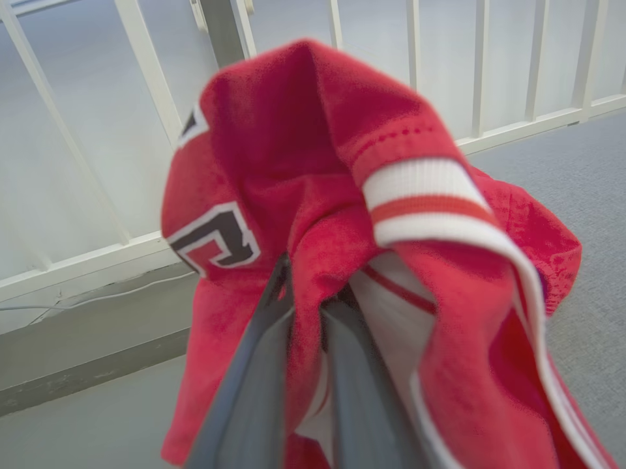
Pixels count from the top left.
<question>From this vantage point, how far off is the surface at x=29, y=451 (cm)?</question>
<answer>The camera is 58.4 cm from the surface at x=29, y=451.</answer>
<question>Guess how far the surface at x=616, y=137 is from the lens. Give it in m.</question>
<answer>I'd estimate 0.441 m.</answer>
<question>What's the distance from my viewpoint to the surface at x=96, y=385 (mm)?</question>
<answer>The depth is 697 mm.</answer>
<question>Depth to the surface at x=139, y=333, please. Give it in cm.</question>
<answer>Approximately 71.8 cm.</answer>
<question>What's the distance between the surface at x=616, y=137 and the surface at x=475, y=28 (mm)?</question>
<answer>approx 584 mm</answer>
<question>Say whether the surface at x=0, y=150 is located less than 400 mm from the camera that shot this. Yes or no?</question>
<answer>no</answer>
